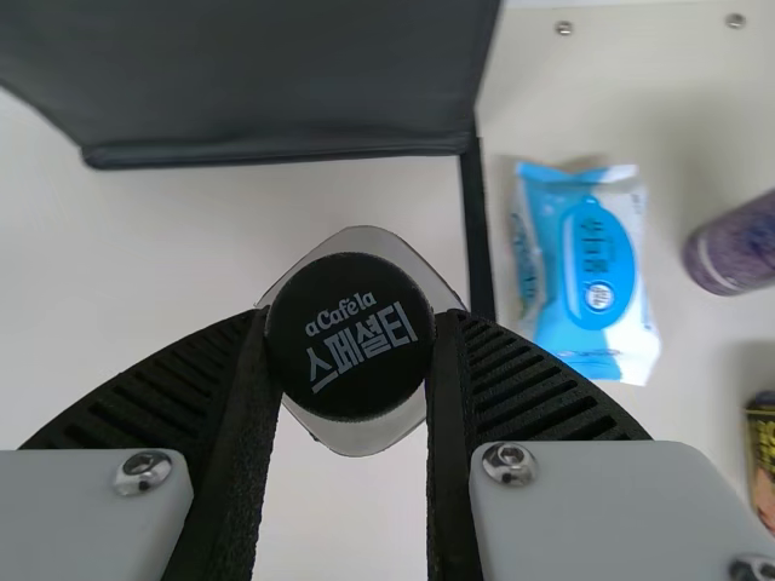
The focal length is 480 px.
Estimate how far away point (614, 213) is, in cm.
29.9
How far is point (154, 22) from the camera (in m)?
0.23
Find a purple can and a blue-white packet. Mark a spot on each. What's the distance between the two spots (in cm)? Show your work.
Purple can: pixel (730, 251), depth ~ 30.2 cm
Blue-white packet: pixel (579, 220), depth ~ 29.7 cm
Difference in the image plane ~ 10.2 cm
Depth difference = 30.2 - 29.7 = 0.5 cm
Total distance = sqrt(difference in the image plane**2 + depth difference**2) = sqrt(10.2**2 + 0.5**2) = 10.2 cm
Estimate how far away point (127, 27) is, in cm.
22.9
